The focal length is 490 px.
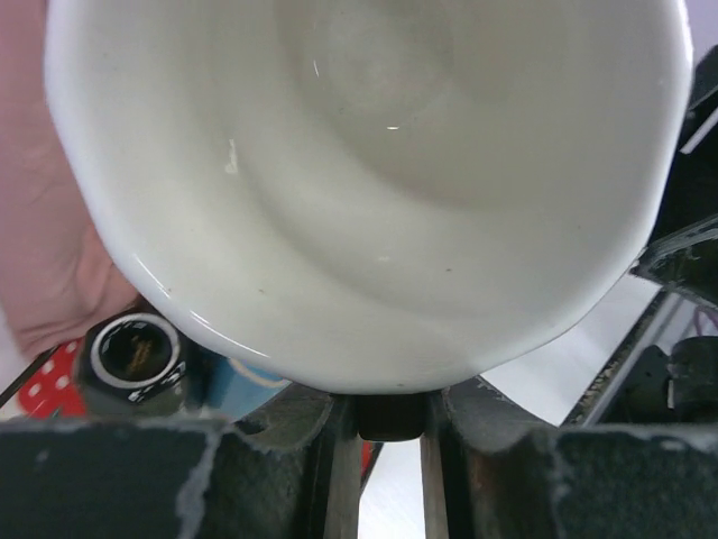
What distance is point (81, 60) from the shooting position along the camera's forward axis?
8.0 cm

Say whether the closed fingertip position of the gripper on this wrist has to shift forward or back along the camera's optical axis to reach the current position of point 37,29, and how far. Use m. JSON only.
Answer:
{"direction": "forward", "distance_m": 0.075}

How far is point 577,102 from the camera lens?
0.094 meters

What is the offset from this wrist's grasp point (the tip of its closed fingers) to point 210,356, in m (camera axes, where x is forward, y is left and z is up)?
(0.197, 0.113, -0.041)

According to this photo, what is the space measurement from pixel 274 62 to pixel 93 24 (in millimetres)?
41

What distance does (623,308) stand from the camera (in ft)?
1.966

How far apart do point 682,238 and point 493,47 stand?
119 mm

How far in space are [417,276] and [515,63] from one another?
5.3 centimetres

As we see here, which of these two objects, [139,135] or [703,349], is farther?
[703,349]

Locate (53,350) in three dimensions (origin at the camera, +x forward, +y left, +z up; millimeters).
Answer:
(384, 230, -62)

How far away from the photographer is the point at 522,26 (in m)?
0.102

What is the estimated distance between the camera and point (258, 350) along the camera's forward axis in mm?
84

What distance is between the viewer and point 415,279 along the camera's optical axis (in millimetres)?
105

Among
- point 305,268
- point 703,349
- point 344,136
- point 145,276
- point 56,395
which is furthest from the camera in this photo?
point 703,349

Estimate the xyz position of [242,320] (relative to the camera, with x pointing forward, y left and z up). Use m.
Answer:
(0.088, 0.020, -0.009)

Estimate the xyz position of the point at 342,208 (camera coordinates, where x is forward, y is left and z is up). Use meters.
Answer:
(0.117, 0.004, 0.015)

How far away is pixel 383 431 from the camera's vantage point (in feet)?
0.290

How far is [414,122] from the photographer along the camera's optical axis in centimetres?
12.4

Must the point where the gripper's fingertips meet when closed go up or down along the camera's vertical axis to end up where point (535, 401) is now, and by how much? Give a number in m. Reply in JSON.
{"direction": "down", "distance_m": 0.120}

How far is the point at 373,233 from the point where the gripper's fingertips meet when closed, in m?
0.045

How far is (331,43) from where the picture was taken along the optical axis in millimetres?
121

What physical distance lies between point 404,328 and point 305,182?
0.044m

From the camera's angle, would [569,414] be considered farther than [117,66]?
Yes

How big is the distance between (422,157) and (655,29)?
0.191ft

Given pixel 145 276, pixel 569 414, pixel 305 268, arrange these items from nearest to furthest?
pixel 145 276
pixel 305 268
pixel 569 414

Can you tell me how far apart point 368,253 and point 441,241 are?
1.7 cm

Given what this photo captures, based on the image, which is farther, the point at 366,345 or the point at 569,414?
the point at 569,414
